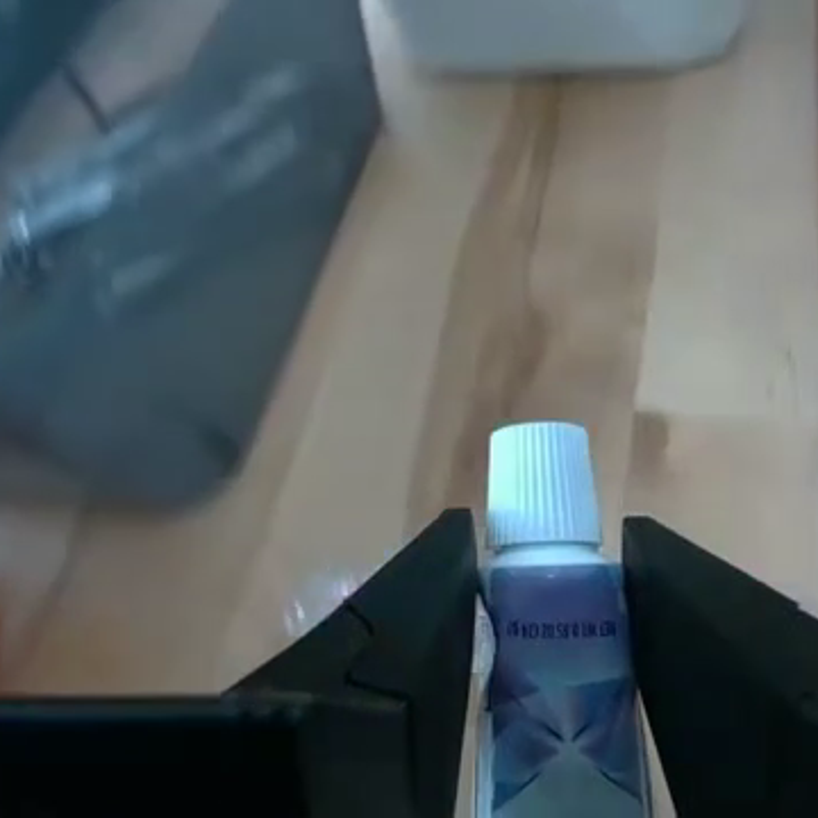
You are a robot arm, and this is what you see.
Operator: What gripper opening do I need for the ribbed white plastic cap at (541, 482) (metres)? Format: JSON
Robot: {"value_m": 0.015}
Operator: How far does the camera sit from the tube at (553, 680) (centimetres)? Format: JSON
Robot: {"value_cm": 8.8}
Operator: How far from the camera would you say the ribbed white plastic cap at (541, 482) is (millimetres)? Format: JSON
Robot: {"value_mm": 102}
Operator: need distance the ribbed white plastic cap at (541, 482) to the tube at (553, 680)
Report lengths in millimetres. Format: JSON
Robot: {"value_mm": 26}
